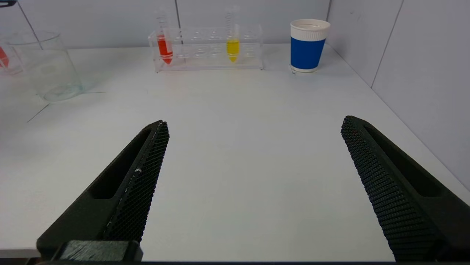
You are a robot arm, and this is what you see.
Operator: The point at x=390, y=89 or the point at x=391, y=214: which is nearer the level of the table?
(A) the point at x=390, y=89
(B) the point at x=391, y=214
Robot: A
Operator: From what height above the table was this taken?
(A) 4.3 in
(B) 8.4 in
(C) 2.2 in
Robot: B
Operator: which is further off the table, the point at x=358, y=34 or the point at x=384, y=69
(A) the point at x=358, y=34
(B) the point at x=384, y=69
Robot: A
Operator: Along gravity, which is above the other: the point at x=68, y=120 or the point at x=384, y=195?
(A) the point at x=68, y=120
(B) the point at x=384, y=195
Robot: B
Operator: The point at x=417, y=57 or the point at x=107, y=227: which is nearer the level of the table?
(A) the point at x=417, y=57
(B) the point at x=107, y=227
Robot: A
